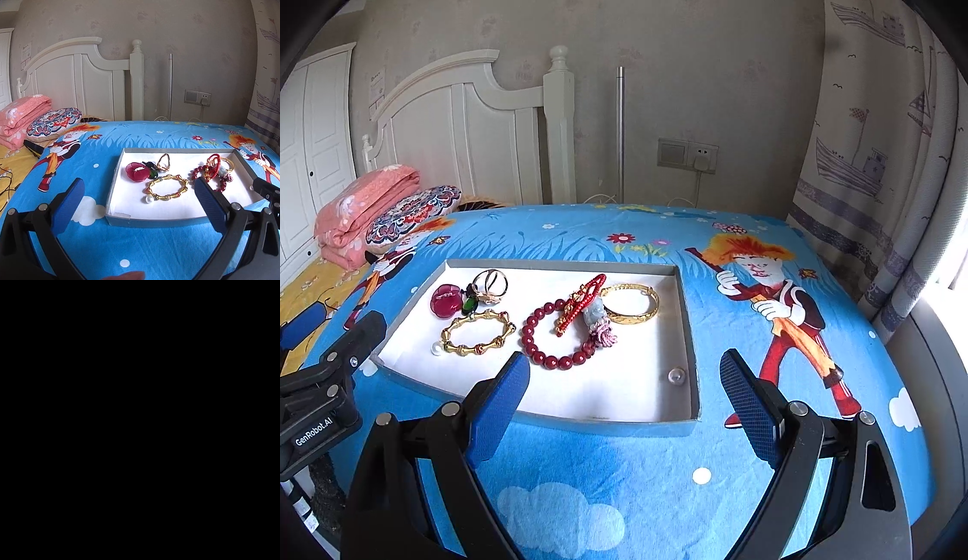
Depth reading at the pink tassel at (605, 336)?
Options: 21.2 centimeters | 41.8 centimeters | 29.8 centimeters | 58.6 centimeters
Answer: 21.2 centimeters
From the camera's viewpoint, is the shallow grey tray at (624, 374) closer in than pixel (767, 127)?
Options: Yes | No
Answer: Yes
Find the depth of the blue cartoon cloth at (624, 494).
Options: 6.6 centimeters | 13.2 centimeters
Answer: 13.2 centimeters
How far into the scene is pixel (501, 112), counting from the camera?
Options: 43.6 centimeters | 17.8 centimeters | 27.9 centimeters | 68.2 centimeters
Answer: 68.2 centimeters
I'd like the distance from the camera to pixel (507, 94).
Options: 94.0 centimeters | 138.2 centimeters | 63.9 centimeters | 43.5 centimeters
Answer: 63.9 centimeters
